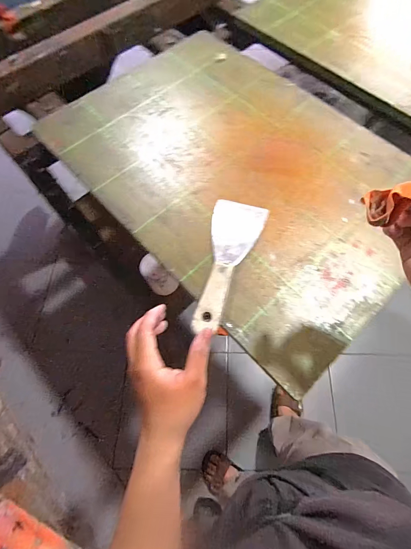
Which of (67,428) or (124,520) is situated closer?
(124,520)

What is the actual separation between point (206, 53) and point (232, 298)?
0.483m

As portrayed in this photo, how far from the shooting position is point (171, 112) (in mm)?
534

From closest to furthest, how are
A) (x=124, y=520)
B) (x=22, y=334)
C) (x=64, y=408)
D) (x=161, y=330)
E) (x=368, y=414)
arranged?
(x=124, y=520) < (x=161, y=330) < (x=368, y=414) < (x=64, y=408) < (x=22, y=334)

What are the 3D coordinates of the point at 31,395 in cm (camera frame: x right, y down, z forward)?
(-67.3, 46.9, 129.1)

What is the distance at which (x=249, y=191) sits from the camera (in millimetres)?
460

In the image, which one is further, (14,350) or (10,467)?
(14,350)

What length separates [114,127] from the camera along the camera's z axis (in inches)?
20.86

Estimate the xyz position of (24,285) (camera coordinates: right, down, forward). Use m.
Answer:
(-0.747, 0.043, 1.359)

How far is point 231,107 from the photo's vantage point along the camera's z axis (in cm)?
52.7

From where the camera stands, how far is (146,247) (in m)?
0.434

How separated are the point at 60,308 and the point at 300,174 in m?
1.209

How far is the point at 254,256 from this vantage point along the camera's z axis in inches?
16.32

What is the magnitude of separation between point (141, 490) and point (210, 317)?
174mm

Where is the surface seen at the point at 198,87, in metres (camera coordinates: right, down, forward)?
(-0.012, -0.335, 0.552)

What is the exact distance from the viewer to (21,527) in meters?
0.886

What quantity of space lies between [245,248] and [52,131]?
0.376 m

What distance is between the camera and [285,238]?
426 mm

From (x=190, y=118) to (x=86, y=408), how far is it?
3.618ft

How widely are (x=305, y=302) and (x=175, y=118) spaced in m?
0.373

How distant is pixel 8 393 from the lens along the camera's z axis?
1.249 meters

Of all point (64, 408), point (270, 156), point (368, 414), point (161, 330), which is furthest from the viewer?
point (64, 408)

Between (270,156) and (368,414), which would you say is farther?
(368,414)
